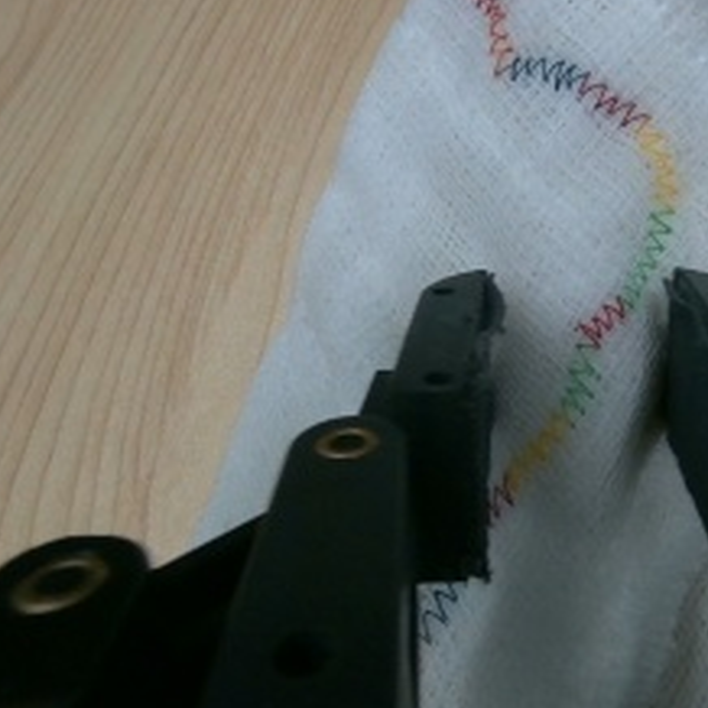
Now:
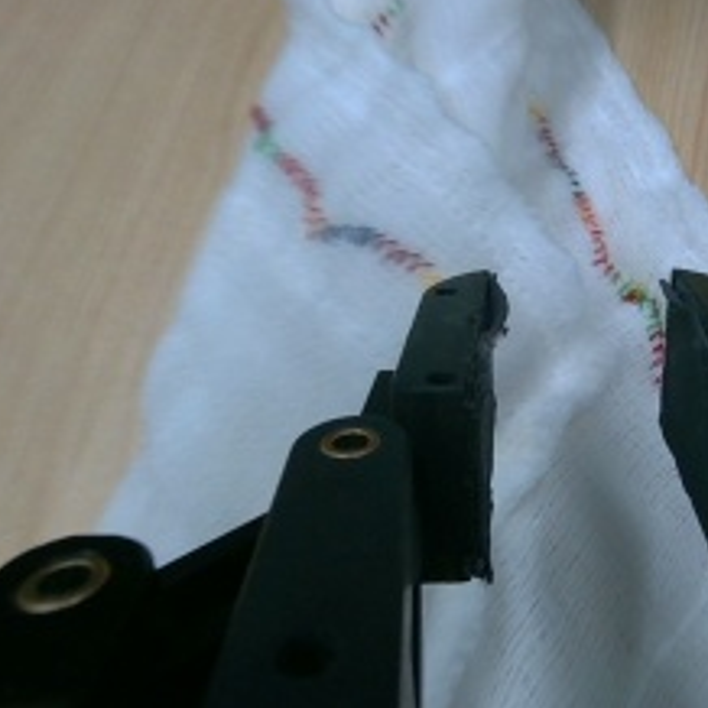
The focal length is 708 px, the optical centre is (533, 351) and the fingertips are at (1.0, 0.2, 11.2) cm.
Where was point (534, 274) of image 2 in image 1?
out of view
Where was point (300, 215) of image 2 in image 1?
[483, 45]
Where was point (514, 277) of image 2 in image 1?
out of view
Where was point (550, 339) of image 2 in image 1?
out of view
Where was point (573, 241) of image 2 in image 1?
out of view
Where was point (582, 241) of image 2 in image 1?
out of view
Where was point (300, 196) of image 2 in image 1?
[482, 20]
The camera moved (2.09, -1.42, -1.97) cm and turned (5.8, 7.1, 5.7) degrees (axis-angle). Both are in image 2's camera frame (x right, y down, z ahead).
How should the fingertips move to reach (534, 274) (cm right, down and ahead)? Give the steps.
In image 1: out of view, so can't triangulate
Depth by eye ~ 14.6 cm
Right of the camera = (x - centre x) * depth / focal length = (534 - 533) * 14.6 / 708 = 0.0 cm
Down from the camera = (y - centre y) * depth / focal length = (274 - 351) * 14.6 / 708 = -1.6 cm
From the fingertips = (right, down, depth) - fingertips = (0.0, -1.6, 14.6) - (1.0, 0.2, 11.2) = (-1.0, -1.8, 3.4) cm
If I closed now, would that point be between the fingertips? no
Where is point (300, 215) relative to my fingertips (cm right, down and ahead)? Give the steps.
In image 1: (483, 45)
Lens distortion: small
Without the rotation = (483, 45) rotated by (-5.8, -7.1, -5.7) degrees = (371, 132)
Parallax in y = 132 - 215 = -83 px
Pixels from centre = 132 - 351 = -219 px
Depth = (focal length * move down - pixels from centre * move ahead) / parallax = (708 * (-1.42) - (-219) * (-1.97)) / (-83) = (-1005.36 - 431.43) / (-83) = -1436.79 / (-83) = 17.3 cm
Right of the camera = (x - centre x) * depth / focal length = (300 - 533) * 17.3 / 708 = -5.7 cm
Down from the camera = (y - centre y) * depth / focal length = (215 - 351) * 17.3 / 708 = -3.3 cm
From the fingertips = (right, down, depth) - fingertips = (-5.7, -3.3, 17.3) - (1.0, 0.2, 11.2) = (-6.7, -3.5, 6.1) cm
If I closed now, would that point be between the fingertips? no
